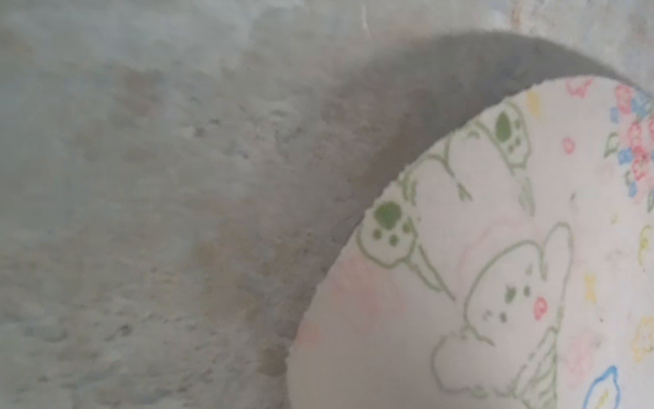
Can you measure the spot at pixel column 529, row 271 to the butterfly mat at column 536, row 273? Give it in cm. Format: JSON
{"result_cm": 0.2}
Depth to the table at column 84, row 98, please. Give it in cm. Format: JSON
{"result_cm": 7.9}
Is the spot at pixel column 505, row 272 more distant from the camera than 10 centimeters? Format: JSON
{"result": false}
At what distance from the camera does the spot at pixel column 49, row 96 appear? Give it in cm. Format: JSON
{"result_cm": 7.8}
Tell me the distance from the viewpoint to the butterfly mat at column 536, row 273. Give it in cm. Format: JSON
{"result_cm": 8.6}
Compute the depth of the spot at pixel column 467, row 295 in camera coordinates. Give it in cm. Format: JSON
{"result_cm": 8.2}
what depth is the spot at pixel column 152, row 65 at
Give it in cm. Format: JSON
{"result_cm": 8.0}
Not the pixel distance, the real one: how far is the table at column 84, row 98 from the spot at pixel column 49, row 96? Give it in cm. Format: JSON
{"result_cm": 0.4}
